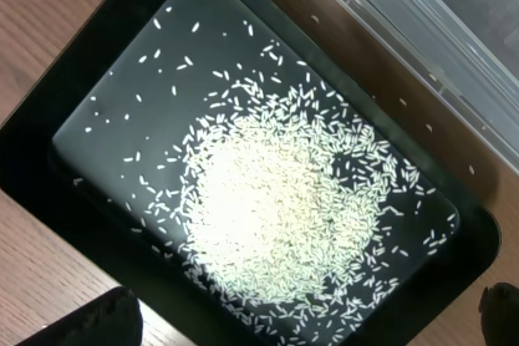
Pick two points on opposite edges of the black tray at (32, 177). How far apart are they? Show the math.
True size ≈ 27.9 cm
Opposite edges: (76, 37), (403, 345)
Size in pixels = sqrt((403 - 76)^2 + (345 - 37)^2) = 449 px
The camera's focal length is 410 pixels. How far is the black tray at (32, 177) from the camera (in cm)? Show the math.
Distance from the camera = focal length * true size / size in pixels = 410 * 27.9 / 449 = 25.5 cm
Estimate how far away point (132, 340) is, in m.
0.093
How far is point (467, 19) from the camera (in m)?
0.258
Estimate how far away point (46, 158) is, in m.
0.269
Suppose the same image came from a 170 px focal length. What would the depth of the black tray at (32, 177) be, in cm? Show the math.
Distance from the camera = focal length * true size / size in pixels = 170 * 27.9 / 449 = 10.6 cm
